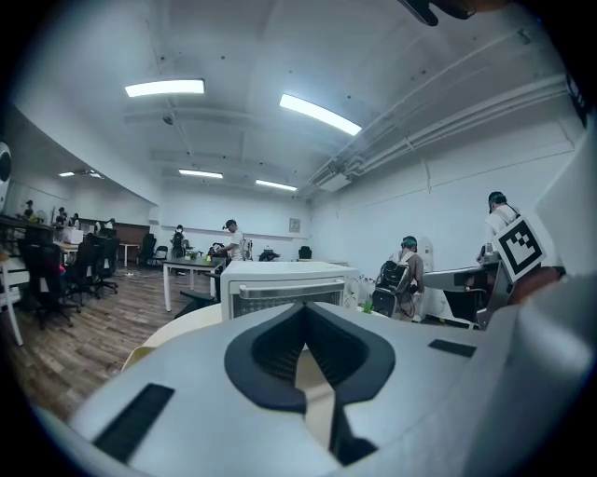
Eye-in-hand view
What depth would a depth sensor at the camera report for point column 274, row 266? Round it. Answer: 0.5 m
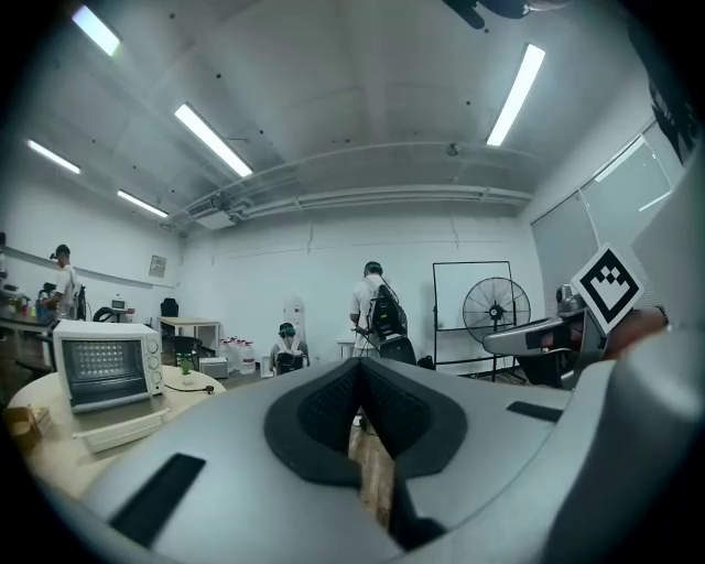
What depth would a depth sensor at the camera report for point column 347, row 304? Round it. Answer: 2.5 m
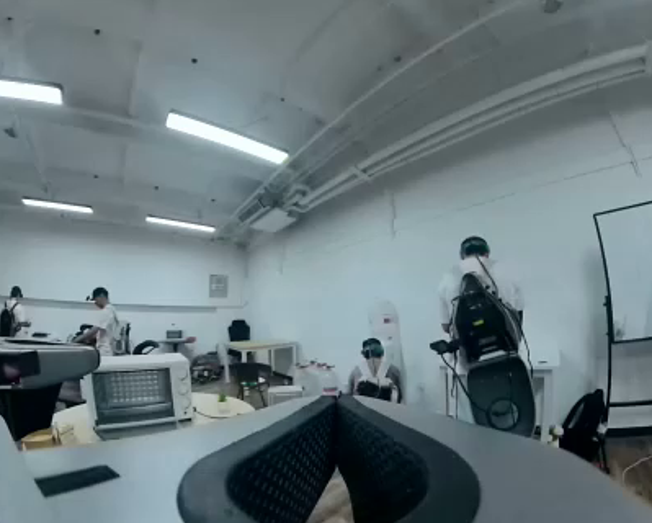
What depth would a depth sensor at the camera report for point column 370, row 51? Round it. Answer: 2.1 m
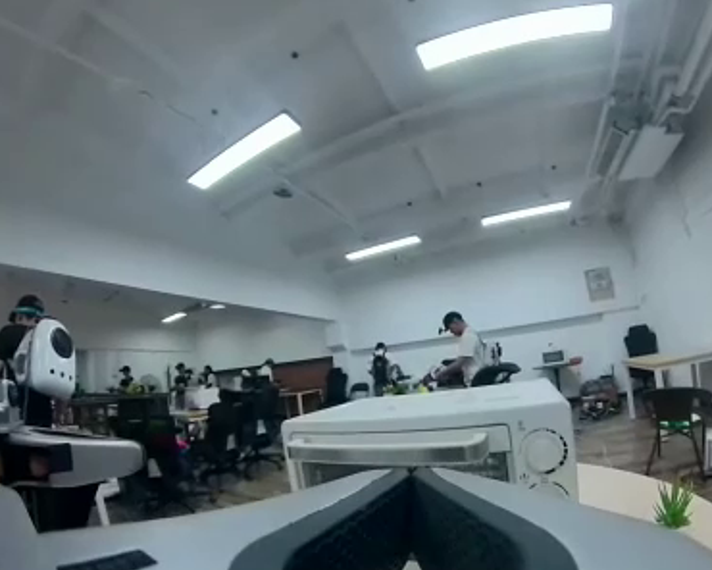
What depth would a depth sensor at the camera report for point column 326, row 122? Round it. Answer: 2.9 m
